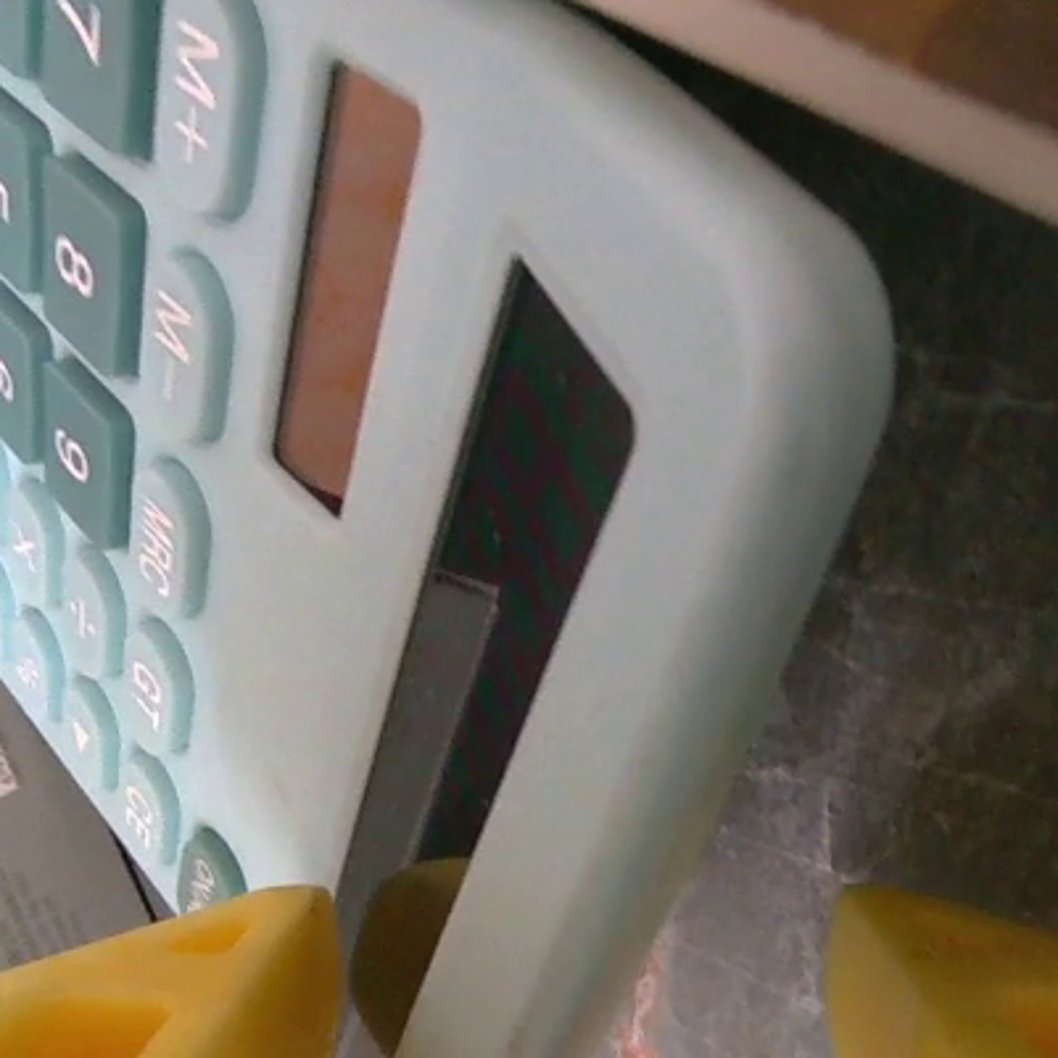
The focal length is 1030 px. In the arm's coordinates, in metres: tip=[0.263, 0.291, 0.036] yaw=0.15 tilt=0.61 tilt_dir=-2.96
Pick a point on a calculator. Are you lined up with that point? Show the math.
Calculator: pixel (515, 447)
Where the gripper would land, going straight down: (582, 933)
Error right in the picture ≈ 0.001 m
Error up in the picture ≈ 0.050 m
Picture right, in the arm's axes = (cos(yaw), sin(yaw)) = (cos(0.15), sin(0.15)) = (0.989, 0.149)
Picture up, in the arm's axes = (-sin(yaw), cos(yaw)) = (-0.149, 0.989)
Move = error right × picture right + error up × picture up = 0.001 × (0.989, 0.149) + 0.050 × (-0.149, 0.989) = (-0.006, 0.050) m
Target = tip + move = (0.263, 0.291) + (-0.006, 0.050) = (0.257, 0.341) m
Length of the move = √((-0.006)² + 0.050²) = 0.050 m
Lined up (within 0.02 m)? 0.050 ≥ 0.02, so no
